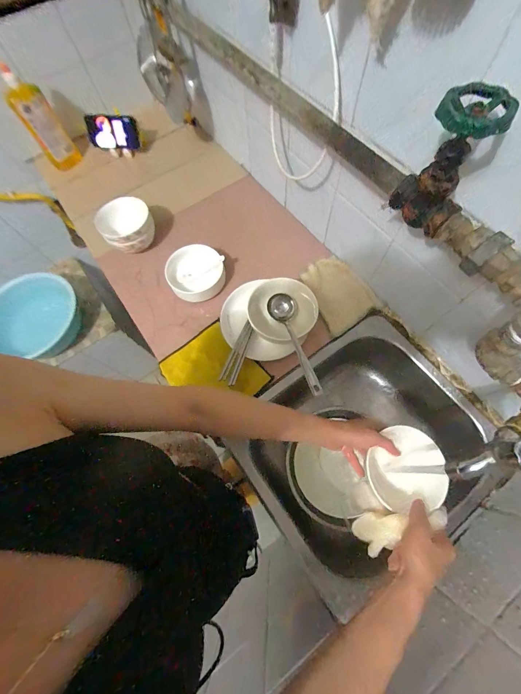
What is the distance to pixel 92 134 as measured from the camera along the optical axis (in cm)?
80.6

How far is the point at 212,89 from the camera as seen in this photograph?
67.3 centimetres

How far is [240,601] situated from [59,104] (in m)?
1.355

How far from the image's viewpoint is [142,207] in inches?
24.31

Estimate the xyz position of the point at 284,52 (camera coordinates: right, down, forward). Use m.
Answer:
(0.038, -0.468, 0.446)

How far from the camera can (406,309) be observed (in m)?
0.562

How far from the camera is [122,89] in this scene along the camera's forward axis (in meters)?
0.697

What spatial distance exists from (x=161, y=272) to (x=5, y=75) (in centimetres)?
48.5

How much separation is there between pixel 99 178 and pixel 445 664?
1.180 meters

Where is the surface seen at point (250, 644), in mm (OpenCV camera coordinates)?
(-22, 642, 606)

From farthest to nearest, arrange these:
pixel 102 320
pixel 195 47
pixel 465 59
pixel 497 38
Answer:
pixel 102 320 → pixel 195 47 → pixel 465 59 → pixel 497 38

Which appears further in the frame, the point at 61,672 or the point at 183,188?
the point at 183,188

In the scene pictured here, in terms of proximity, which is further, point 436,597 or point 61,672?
point 436,597

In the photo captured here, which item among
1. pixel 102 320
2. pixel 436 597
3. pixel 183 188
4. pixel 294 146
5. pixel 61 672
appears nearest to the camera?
pixel 61 672

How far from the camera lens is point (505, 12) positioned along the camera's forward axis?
24.3 cm

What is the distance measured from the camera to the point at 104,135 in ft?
2.590

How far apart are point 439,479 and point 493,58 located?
0.507 m

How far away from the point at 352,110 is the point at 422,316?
358 millimetres

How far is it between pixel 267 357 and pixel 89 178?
0.775 meters

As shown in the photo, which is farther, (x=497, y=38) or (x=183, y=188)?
(x=183, y=188)

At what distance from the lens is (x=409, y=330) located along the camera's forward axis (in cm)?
57.9

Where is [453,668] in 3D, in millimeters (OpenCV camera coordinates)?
(197, 328, 287)

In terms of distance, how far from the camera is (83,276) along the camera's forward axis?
1126mm
